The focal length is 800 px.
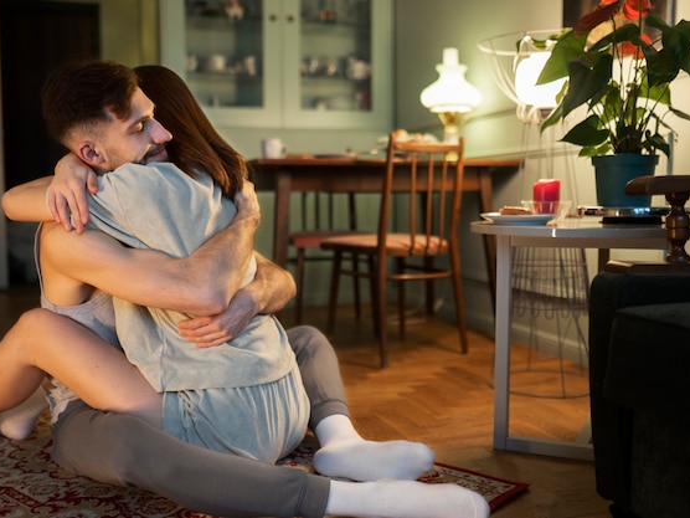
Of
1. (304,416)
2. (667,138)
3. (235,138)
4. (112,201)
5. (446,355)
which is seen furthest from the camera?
(235,138)

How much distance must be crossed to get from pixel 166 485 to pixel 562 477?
3.06 ft

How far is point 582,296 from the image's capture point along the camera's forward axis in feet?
9.20

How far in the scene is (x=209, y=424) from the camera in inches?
56.2

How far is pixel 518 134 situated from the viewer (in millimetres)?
3411

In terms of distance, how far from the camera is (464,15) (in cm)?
383

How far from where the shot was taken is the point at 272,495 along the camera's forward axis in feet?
4.02

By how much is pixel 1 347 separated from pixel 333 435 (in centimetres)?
70

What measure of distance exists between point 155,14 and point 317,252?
5.50ft

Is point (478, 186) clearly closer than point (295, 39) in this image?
Yes

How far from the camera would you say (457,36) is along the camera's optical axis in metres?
3.92

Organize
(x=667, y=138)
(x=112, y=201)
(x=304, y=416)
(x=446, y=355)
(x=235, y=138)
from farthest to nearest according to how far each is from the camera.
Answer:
(x=235, y=138) > (x=446, y=355) > (x=667, y=138) > (x=304, y=416) > (x=112, y=201)

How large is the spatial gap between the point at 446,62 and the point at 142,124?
240 cm

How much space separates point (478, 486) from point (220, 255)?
753mm

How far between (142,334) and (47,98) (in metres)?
0.45

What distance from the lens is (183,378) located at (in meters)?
1.43

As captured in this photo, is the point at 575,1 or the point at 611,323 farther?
the point at 575,1

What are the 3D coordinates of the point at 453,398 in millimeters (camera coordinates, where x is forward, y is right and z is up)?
(2487, 339, -434)

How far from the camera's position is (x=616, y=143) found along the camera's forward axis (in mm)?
1925

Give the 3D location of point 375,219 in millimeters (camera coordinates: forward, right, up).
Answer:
(4663, 178, 233)

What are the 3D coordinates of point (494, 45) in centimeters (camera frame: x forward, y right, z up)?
(350, 66, 94)

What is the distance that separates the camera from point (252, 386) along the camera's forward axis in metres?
1.47

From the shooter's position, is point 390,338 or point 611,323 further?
point 390,338
